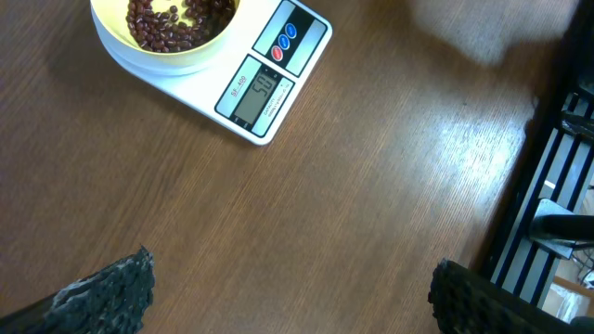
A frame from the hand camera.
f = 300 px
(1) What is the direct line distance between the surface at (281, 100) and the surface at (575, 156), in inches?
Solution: 13.3 in
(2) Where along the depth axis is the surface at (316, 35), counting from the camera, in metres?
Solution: 0.315 m
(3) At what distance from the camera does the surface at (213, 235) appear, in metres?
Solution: 0.297 m
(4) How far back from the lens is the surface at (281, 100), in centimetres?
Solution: 30.4 cm
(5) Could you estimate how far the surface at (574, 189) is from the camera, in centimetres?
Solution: 33.3 cm
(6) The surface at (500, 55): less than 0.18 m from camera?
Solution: No
